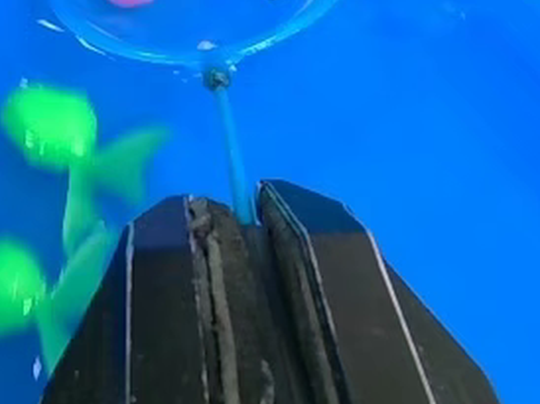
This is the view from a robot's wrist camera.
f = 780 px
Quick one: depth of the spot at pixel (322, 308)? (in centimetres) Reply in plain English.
Roughly 6.7 centimeters from the viewpoint.
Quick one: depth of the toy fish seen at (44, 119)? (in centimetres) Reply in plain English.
Roughly 16.1 centimeters from the viewpoint.
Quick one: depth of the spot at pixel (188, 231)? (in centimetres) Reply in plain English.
Roughly 7.6 centimeters from the viewpoint.
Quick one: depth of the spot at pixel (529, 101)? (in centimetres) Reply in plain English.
Roughly 20.2 centimeters from the viewpoint.
